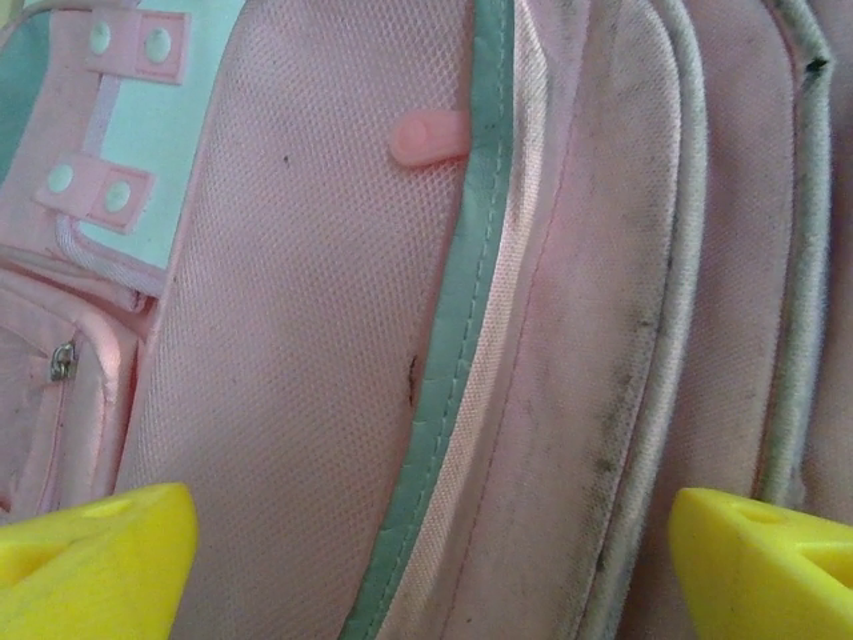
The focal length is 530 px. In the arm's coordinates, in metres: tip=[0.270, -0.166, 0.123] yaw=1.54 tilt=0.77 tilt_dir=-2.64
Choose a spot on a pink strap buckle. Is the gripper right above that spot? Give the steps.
Pink strap buckle: pixel (104, 194)
Where the gripper would land: (469, 501)
Gap right in the picture ~ -0.155 m
Gap up in the picture ~ 0.103 m
Picture right, in the arm's axes = (cos(yaw), sin(yaw)) = (cos(1.54), sin(1.54)) = (0.031, 1.000)
Picture up, in the arm's axes = (-sin(yaw), cos(yaw)) = (-1.000, 0.031)
Move = gap right * picture right + gap up * picture up = -0.155 * (0.031, 1.000) + 0.103 * (-1.000, 0.031) = (-0.108, -0.152) m
Target = tip + move = (0.270, -0.166) + (-0.108, -0.152) = (0.162, -0.318) m
Length of the move = sqrt((-0.108)**2 + (-0.152)**2) = 0.186 m
Lined up (within 0.02 m)? 0.186 >= 0.02, so no
